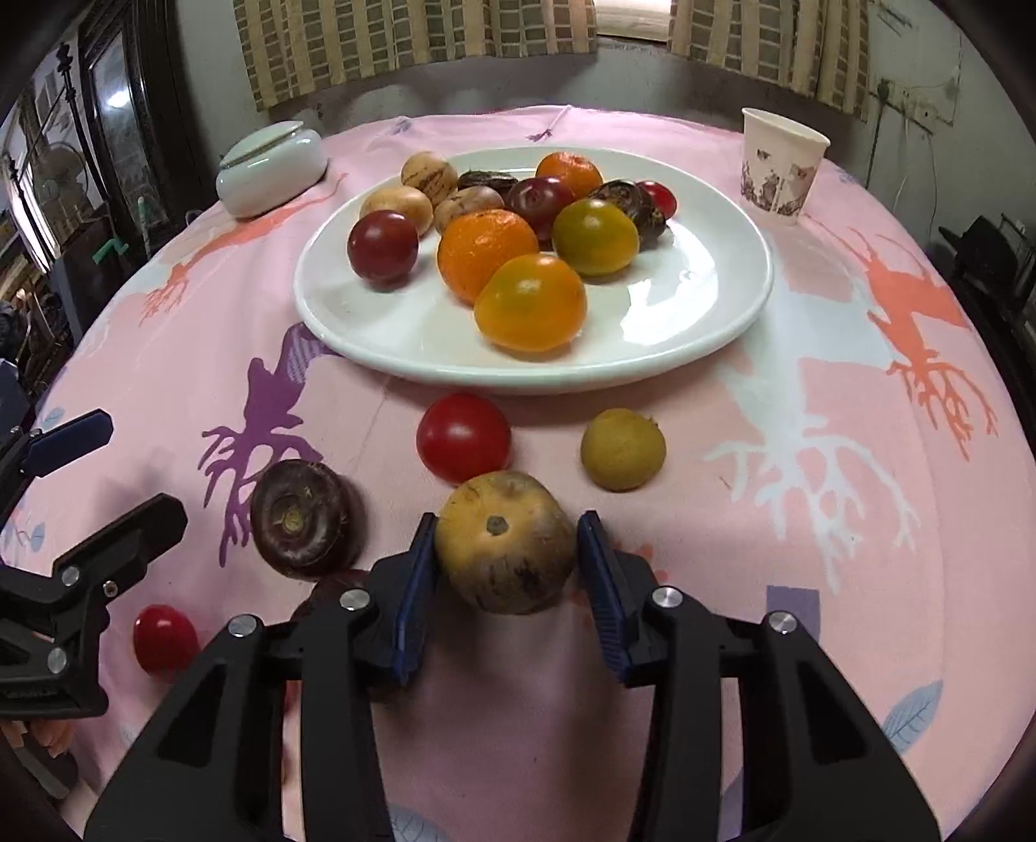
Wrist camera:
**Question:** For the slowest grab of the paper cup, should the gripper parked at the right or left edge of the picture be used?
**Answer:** left

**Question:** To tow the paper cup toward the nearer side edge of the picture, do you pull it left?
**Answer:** no

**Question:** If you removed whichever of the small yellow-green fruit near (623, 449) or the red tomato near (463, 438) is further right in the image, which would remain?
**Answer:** the red tomato

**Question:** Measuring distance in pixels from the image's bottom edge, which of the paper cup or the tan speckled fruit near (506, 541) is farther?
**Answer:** the paper cup

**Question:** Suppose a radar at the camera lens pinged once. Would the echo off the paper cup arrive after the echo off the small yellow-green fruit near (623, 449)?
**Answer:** yes

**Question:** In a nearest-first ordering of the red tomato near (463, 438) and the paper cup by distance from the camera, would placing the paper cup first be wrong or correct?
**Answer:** wrong

